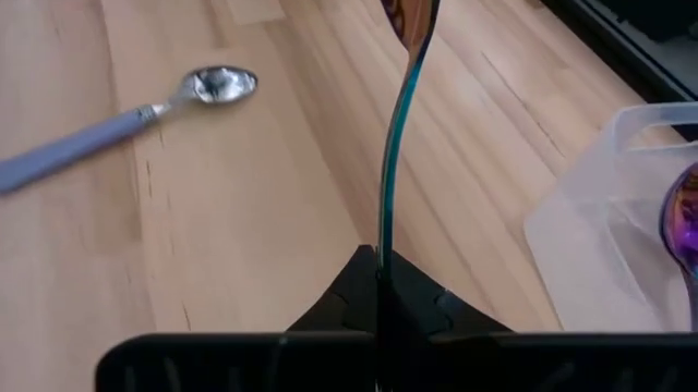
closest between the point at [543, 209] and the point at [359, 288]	point at [359, 288]
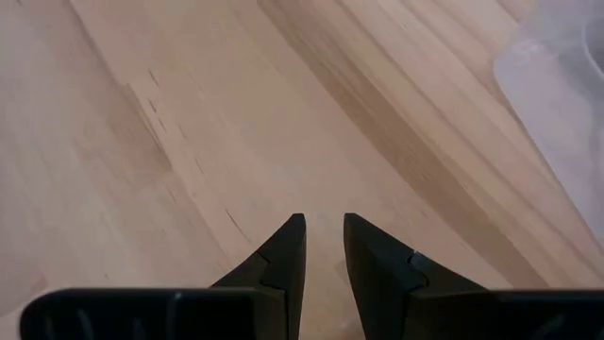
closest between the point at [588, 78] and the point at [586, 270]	point at [586, 270]
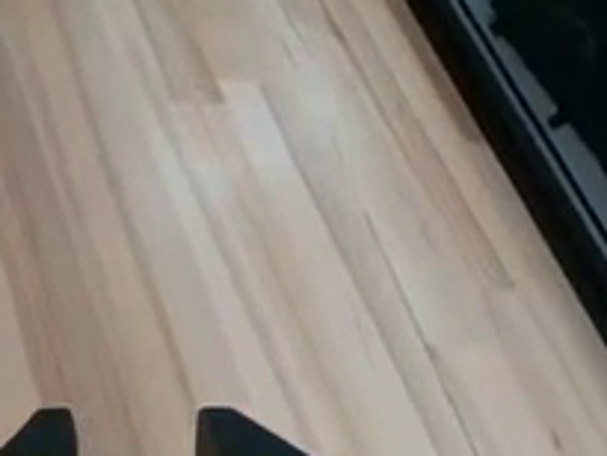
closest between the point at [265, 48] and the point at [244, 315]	point at [244, 315]
